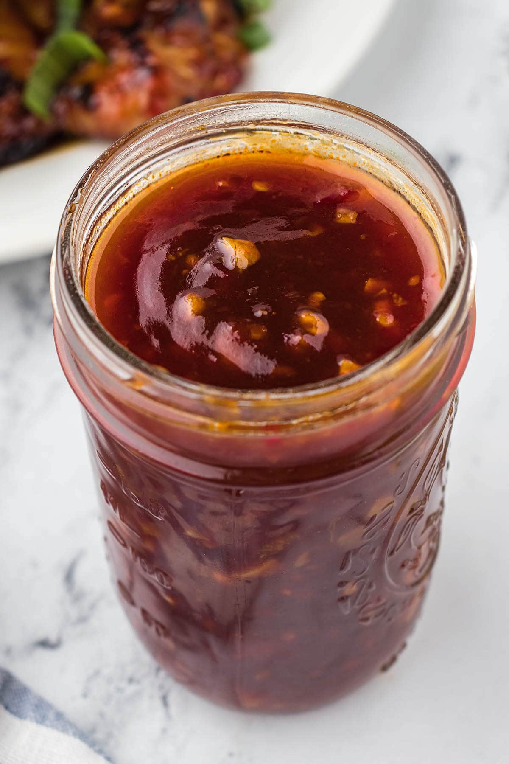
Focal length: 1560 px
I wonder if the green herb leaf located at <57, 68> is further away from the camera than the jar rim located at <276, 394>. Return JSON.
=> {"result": true}
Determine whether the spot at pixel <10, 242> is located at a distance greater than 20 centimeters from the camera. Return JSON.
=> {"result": true}
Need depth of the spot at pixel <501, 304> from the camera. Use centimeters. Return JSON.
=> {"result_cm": 47.3}
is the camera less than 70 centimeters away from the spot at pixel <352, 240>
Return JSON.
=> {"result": true}
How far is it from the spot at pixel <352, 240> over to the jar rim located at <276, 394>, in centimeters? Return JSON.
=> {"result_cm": 5.2}
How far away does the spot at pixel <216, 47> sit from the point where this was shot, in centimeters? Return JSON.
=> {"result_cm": 52.2}
